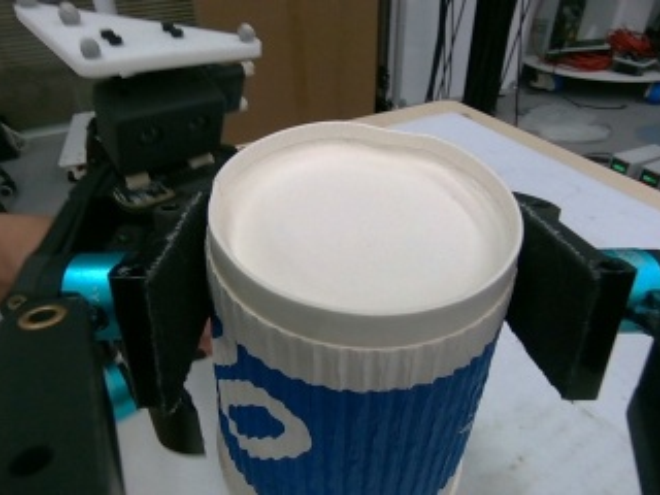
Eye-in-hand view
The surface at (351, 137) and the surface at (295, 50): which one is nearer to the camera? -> the surface at (351, 137)
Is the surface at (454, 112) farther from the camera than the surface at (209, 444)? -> yes
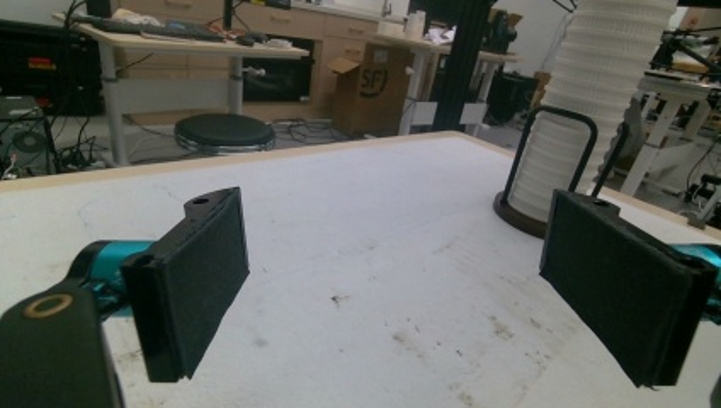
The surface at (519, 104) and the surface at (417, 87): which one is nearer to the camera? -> the surface at (417, 87)
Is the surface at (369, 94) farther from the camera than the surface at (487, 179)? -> yes
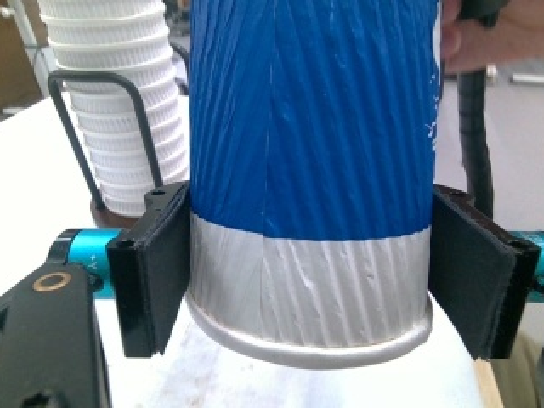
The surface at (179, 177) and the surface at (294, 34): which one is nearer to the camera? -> the surface at (294, 34)
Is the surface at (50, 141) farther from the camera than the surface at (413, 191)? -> yes
